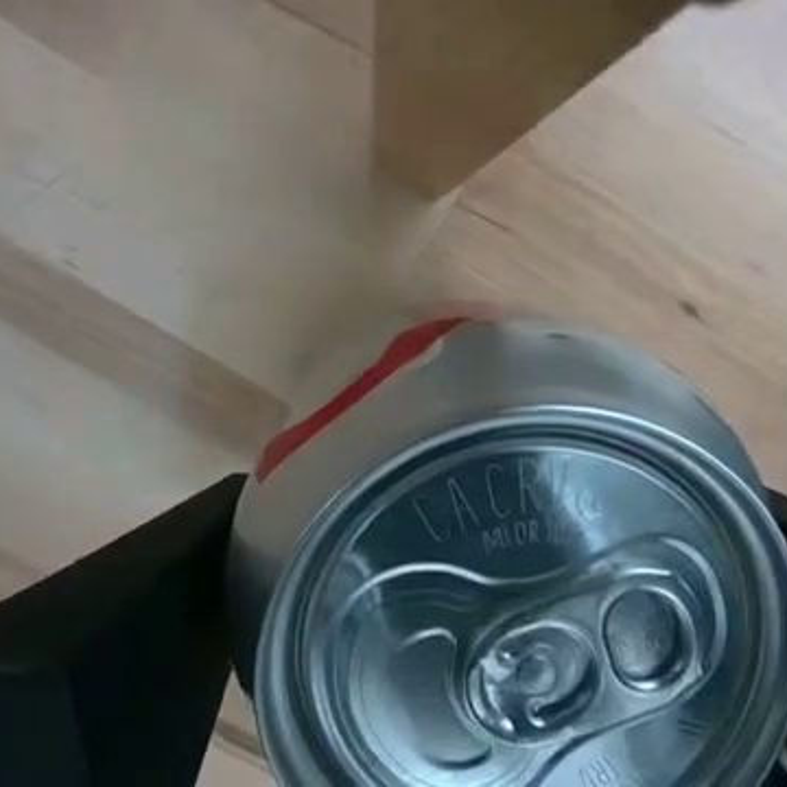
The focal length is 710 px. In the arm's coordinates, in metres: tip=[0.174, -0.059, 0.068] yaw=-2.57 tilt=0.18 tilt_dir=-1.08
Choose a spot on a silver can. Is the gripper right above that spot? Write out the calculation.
Silver can: at (517, 593)
Spot straight below the gripper: (497, 507)
Offset right in the image ≈ -0.001 m
Offset up in the image ≈ 0.003 m
Image right, in the arm's axes = (cos(yaw), sin(yaw)) = (cos(-2.57), sin(-2.57)) = (-0.841, -0.541)
Image up, in the arm's axes = (-sin(yaw), cos(yaw)) = (0.541, -0.841)
Move = offset right × image right + offset up × image up = -0.001 × (-0.841, -0.541) + 0.003 × (0.541, -0.841) = (0.002, -0.002) m
Goal = tip + move = (0.174, -0.059) + (0.002, -0.002) = (0.176, -0.061) m
Distance to move = √(0.002² + (-0.002)²) = 0.003 m
Lined up (within 0.02 m)? 0.003 < 0.02, so yes
